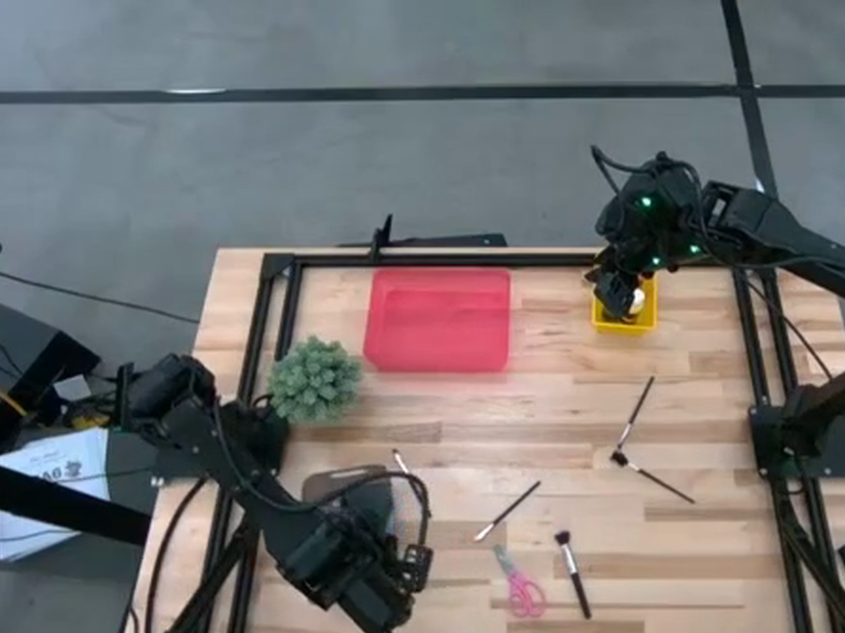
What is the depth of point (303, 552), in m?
0.59
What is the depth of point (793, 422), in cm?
90.0
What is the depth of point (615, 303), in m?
0.77
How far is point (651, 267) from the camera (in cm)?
78.5
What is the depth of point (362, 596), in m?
0.63
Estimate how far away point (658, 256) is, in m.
0.76
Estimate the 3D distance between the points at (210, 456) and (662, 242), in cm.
56.4
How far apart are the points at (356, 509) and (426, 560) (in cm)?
10.8
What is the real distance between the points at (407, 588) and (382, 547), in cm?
6.3
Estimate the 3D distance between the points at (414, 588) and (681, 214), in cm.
55.2
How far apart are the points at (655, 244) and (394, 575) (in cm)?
52.5
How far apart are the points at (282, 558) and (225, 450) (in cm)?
12.2
